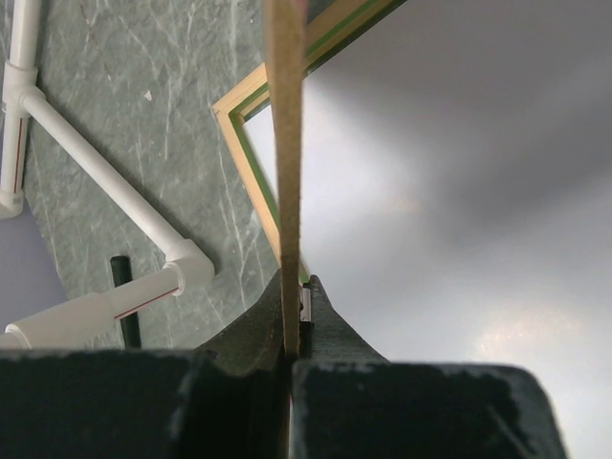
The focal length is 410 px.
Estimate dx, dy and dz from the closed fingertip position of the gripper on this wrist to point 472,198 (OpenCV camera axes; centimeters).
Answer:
(11.7, -4.0, 13.4)

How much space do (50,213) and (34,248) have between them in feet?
0.261

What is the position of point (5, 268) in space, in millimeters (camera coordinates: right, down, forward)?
(-431, 56, 602)

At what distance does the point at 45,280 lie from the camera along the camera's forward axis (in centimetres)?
62.9

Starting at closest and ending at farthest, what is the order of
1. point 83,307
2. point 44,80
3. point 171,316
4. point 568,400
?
1. point 568,400
2. point 83,307
3. point 171,316
4. point 44,80

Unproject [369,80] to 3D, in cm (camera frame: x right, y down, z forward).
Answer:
(4.8, -11.1, 30.8)

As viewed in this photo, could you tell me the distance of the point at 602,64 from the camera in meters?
0.231

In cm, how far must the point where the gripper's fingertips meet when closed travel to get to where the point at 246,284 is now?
27.5

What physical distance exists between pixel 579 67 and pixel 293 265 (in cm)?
25.2

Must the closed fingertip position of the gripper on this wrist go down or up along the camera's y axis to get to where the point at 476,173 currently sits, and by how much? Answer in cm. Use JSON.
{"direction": "up", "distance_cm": 5.7}

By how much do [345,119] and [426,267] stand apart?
131mm

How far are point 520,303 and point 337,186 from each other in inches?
6.38

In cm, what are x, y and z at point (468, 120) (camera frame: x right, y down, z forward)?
(11.0, -7.4, 27.6)

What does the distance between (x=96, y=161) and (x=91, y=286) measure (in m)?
0.193

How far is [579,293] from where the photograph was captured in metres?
0.258

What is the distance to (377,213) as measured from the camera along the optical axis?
1.065 feet

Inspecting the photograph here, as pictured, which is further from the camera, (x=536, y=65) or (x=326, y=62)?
(x=326, y=62)

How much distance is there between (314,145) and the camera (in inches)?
13.52

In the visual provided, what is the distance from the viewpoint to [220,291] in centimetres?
43.8

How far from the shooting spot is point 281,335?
0.296ft

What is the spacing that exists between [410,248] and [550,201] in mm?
101

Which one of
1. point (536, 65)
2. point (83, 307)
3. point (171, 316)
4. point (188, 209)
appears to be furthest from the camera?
point (171, 316)

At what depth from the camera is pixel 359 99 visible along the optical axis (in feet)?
1.036

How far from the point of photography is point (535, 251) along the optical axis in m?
0.268

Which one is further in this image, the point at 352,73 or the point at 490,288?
the point at 352,73

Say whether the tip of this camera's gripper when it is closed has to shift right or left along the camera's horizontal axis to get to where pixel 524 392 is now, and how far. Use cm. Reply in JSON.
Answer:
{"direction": "right", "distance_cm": 1.8}

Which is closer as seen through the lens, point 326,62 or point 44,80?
point 326,62
